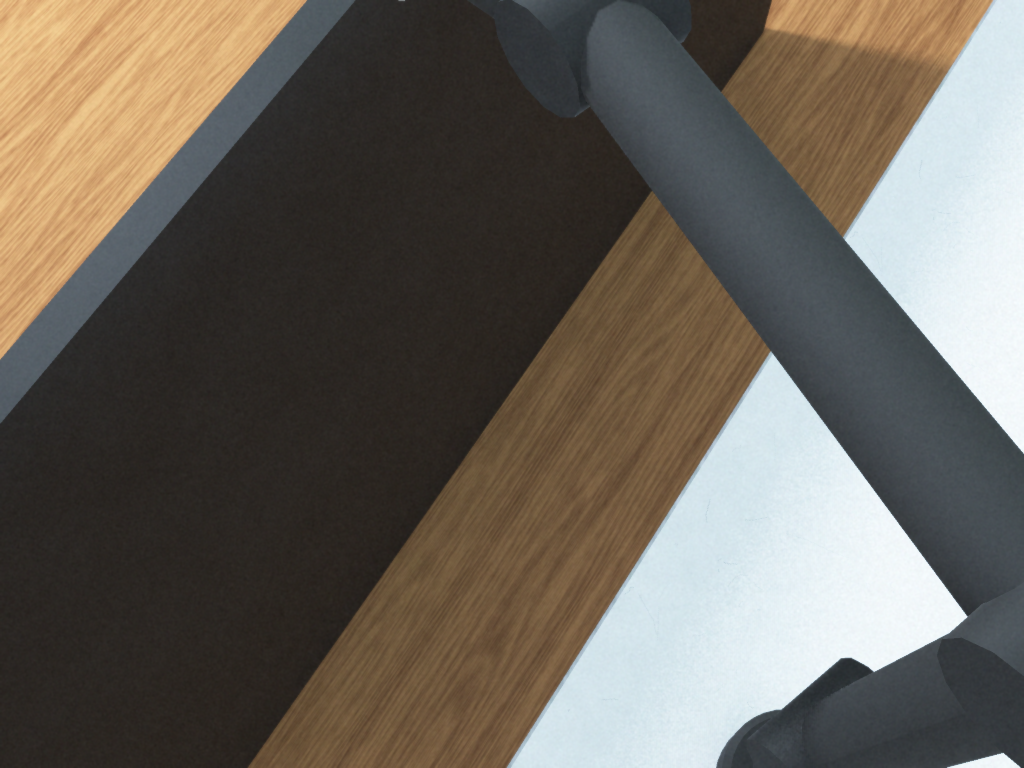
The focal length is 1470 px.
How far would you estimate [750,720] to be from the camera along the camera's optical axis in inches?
29.43

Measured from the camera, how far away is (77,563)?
2.603 ft

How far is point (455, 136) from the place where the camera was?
38.04 inches

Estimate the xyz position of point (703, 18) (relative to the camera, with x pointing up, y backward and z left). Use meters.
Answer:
(0.354, -1.419, -0.185)

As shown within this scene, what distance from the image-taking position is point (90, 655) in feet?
2.897

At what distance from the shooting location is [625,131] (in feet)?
1.727

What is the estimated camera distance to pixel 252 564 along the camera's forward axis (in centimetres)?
107.2

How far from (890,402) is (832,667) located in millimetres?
253

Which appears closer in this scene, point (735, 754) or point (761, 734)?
point (761, 734)

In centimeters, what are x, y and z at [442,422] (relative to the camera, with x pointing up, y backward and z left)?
(-3.6, -135.6, 6.4)

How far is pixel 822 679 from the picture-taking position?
2.104ft

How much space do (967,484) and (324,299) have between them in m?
0.567

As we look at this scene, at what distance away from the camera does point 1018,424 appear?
0.844 metres

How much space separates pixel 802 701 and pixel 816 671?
161 mm

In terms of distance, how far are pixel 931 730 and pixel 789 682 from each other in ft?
1.057

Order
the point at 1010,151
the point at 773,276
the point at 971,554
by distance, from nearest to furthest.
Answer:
the point at 971,554, the point at 773,276, the point at 1010,151

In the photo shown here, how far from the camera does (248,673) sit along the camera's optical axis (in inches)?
48.16

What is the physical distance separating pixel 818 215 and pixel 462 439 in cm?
100.6

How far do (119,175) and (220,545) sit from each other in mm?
785

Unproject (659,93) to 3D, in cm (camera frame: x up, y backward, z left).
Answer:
(10.2, -51.7, -5.2)

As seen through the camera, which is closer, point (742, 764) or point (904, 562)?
point (742, 764)

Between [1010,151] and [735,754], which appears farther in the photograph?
[1010,151]

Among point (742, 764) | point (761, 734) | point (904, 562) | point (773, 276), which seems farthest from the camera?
point (904, 562)
